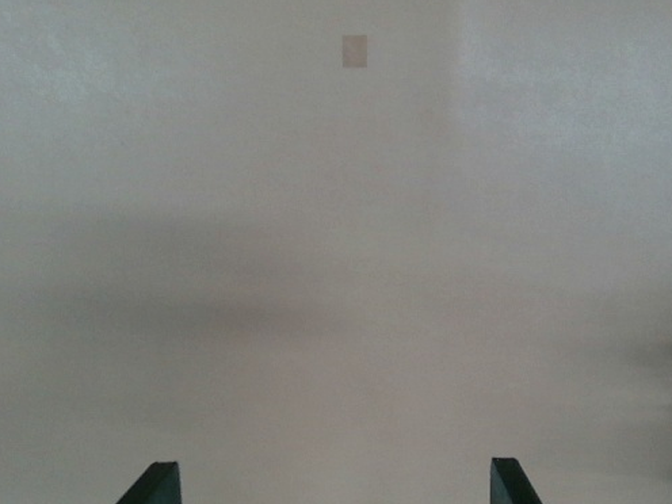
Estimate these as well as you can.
[request] how far apart the spot at pixel (619, 180) and the spot at pixel (591, 278)
[millimetres]
[reply] Approx. 104 millimetres.
[request] How far does the spot at pixel (564, 407) lie from the point of view of this shot? [millimetres]
[reply] Approx. 562 millimetres.
[request] How much is the distance from the spot at pixel (625, 370) to the spot at pixel (465, 451)? [millimetres]
[reply] Approx. 199 millimetres.
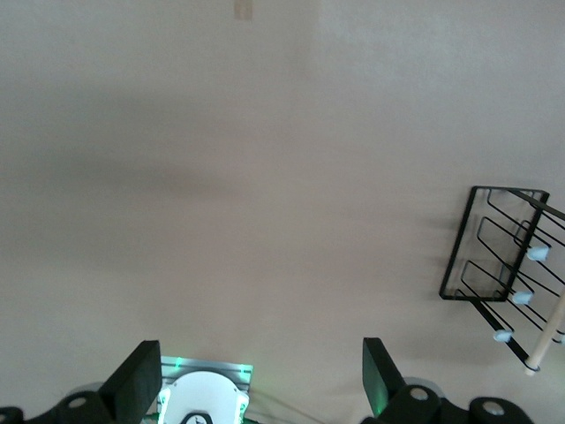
[request] how far apart the spot at pixel (295, 412) and the spot at pixel (213, 148)
[millimetres]
[reply] Approx. 617 millimetres.
[request] How far does the spot at pixel (107, 216) lie from the point of view of this shot? [millimetres]
[reply] Approx. 564 millimetres.
[request] How much is the distance from the spot at pixel (143, 308) to the spot at pixel (418, 196)? [millimetres]
[reply] Approx. 536 millimetres.
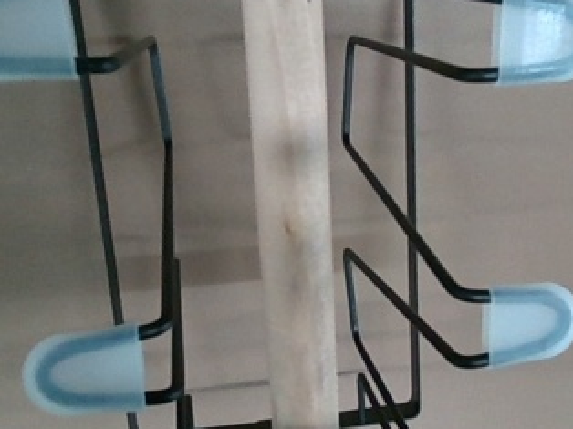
[request] how far apart the spot at pixel (117, 344) and the spot at pixel (130, 174)
[millimetres]
[reply] Approx. 172 millimetres.
[request] How far does the spot at pixel (37, 395) lie from the point of view of this shot? [millimetres]
[reply] Approx. 158 millimetres.
[request] How much is the distance from the spot at pixel (316, 121) to the spot at pixel (535, 22)? [millimetres]
[reply] Approx. 59 millimetres.
